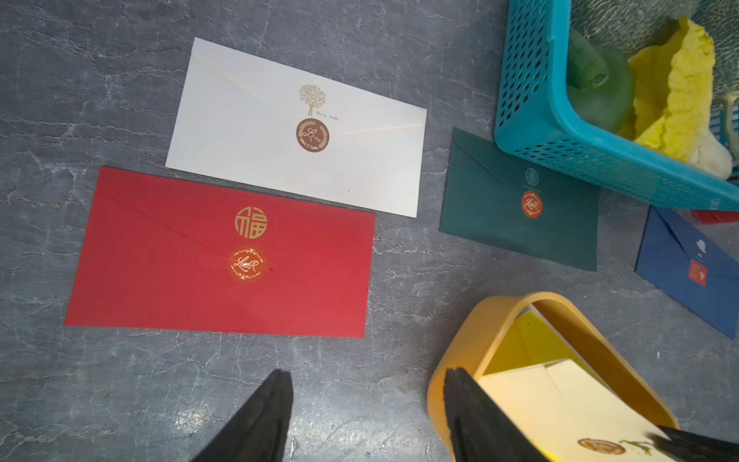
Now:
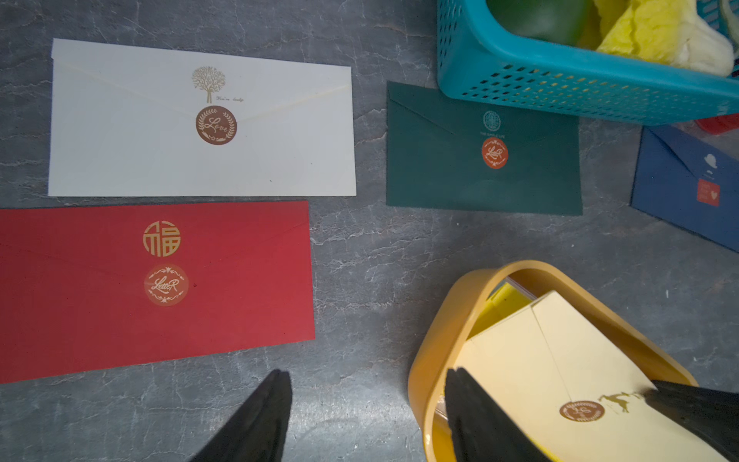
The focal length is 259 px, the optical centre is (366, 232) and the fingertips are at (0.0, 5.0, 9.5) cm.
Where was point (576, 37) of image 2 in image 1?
[617, 127]
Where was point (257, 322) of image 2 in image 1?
[317, 313]
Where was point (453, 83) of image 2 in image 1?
[509, 141]
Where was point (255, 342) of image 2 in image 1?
[312, 330]
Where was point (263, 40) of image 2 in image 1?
[360, 73]
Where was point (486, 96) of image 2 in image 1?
[533, 156]
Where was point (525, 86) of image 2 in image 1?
[570, 156]
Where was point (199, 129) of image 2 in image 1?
[298, 135]
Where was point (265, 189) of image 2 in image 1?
[342, 197]
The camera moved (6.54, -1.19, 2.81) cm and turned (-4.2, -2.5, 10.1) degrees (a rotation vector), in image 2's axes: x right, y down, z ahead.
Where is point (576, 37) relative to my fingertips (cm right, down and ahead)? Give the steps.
Match in image 1: (617, 127)
Lens distortion: small
With the camera's turn undone = (617, 127) rotated by (4.2, 2.5, -10.1) degrees = (625, 51)
Disparity in x = 625 - 576 = 49 px
Pixels from centre = 625 - 366 = 259 px
Depth = (focal length * move right - pixels from centre * move ahead) / disparity = (259 * 6.54 - 259 * 2.81) / 49 = (1693.86 - 727.79) / 49 = 966.07 / 49 = 19.7 cm
Right of the camera ~ 16.1 cm
Down from the camera ~ -14.0 cm
Offset = (right, down, depth) - fingertips = (16.1, -14.0, 19.7) - (0.0, 5.0, 9.5) = (16.1, -19.0, 10.2) cm
Between the fingers? no
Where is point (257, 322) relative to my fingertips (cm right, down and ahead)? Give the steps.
Match in image 1: (317, 313)
Lens distortion: small
With the camera's turn undone = (317, 313) rotated by (4.2, 2.5, -10.1) degrees = (342, 298)
Disparity in x = 342 - 257 = 85 px
Pixels from centre = 342 - 366 = -24 px
Depth = (focal length * move right - pixels from centre * move ahead) / disparity = (259 * 6.54 - (-24) * 2.81) / 85 = (1693.86 - (-67.44)) / 85 = 1761.3 / 85 = 20.7 cm
Right of the camera ~ -8.7 cm
Down from the camera ~ 6.7 cm
Offset = (right, down, depth) - fingertips = (-8.7, 6.7, 20.7) - (0.0, 5.0, 9.5) = (-8.7, 1.7, 11.2) cm
Between the fingers? no
